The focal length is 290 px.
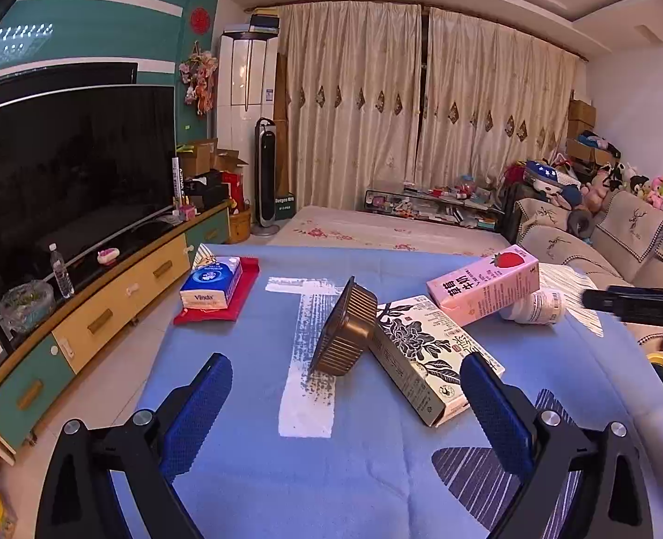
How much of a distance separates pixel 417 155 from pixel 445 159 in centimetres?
28.3

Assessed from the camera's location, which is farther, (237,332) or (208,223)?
(208,223)

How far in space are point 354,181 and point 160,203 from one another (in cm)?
175.9

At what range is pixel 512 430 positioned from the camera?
61mm

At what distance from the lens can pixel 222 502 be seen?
0.120 metres

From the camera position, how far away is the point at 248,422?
0.177 metres

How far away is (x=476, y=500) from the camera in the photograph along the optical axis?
12.0cm

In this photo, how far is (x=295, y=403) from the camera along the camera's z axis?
196 mm

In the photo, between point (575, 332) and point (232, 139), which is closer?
point (575, 332)

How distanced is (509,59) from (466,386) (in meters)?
3.085

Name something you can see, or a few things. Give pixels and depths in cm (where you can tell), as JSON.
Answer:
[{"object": "TV", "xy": [64, 178]}, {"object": "brown ribbed plastic cup", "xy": [345, 330], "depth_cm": 19.1}, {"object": "blue tissue pack", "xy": [213, 282], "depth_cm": 28.0}, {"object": "white bottle", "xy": [537, 306], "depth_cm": 26.0}, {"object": "blue cloth", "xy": [355, 485], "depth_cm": 13.9}, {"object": "pink strawberry milk carton", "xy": [484, 284], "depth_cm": 25.2}]

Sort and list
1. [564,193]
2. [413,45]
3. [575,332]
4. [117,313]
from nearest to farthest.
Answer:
1. [575,332]
2. [117,313]
3. [564,193]
4. [413,45]

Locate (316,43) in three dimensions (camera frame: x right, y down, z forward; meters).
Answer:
(-0.168, -2.164, 2.104)

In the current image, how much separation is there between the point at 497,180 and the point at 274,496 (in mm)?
2946

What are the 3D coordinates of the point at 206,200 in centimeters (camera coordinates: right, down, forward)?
(-84.4, -46.9, 175.9)

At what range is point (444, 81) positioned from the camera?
210.0cm

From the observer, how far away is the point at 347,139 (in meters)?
2.499

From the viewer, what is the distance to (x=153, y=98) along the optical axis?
126.5 centimetres
